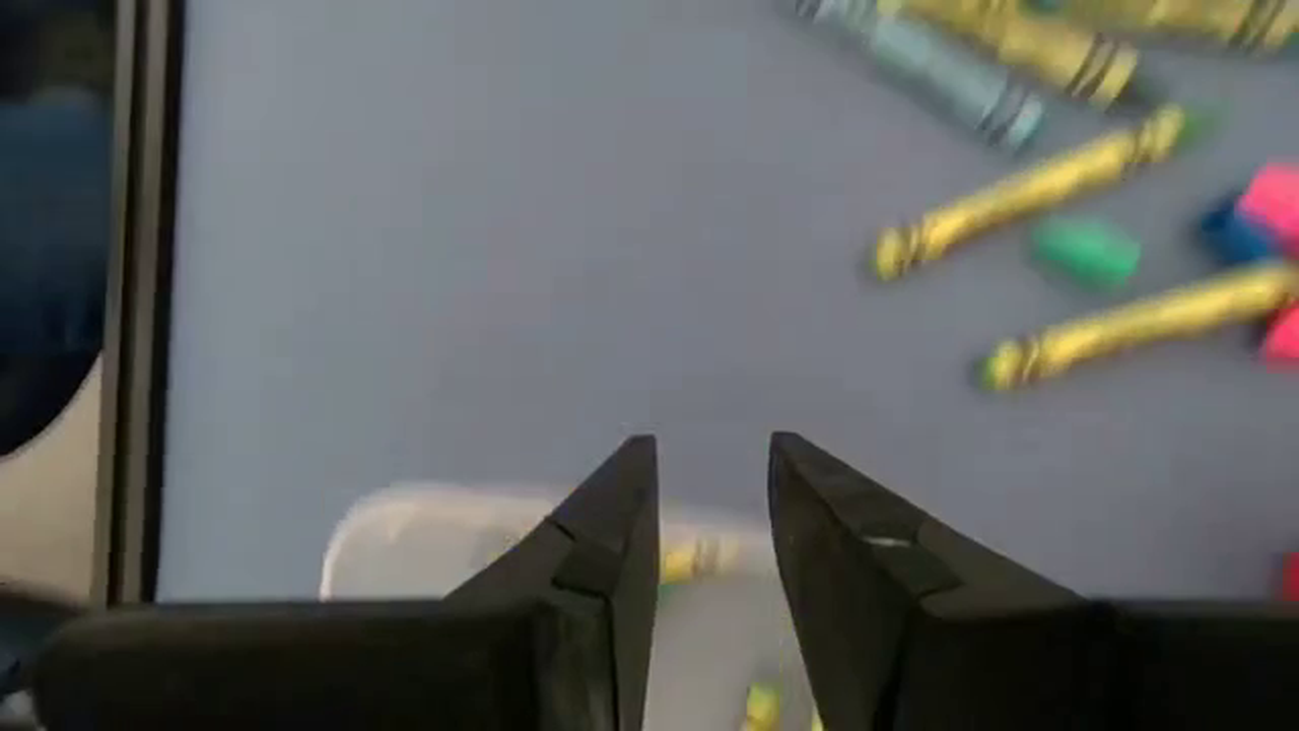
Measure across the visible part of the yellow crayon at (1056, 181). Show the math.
Physical span ≈ 8.6 cm
Opposite edges: (876, 261), (1197, 120)
Span in the image = √((1197 - 876)² + (261 - 120)²) = 351 px
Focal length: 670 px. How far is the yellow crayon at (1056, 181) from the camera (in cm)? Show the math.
Distance = focal length · physical span / span in the image = 670 · 8.6 / 351 = 16.4 cm
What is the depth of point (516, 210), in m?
0.199
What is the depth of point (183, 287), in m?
0.220
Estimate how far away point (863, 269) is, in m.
0.182
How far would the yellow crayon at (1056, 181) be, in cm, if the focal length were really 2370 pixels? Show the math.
Distance = focal length · physical span / span in the image = 2370 · 8.6 / 351 = 58.1 cm
